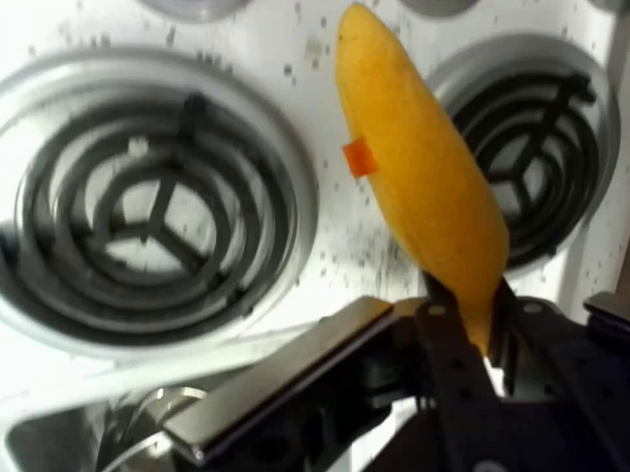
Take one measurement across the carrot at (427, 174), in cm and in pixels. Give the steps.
Physical span ≈ 3.3 cm
Endpoints: (378, 207), (468, 148)
Apparent span = sqrt((468 - 378)^2 + (207 - 148)^2) = 108 px
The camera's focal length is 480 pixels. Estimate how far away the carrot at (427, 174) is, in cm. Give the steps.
Depth = focal length * physical span / apparent span = 480 * 3.3 / 108 = 14.7 cm
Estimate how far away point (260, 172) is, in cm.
20.2
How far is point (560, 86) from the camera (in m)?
0.24
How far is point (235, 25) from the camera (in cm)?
18.3
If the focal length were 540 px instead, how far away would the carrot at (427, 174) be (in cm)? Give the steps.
Depth = focal length * physical span / apparent span = 540 * 3.3 / 108 = 16.5 cm
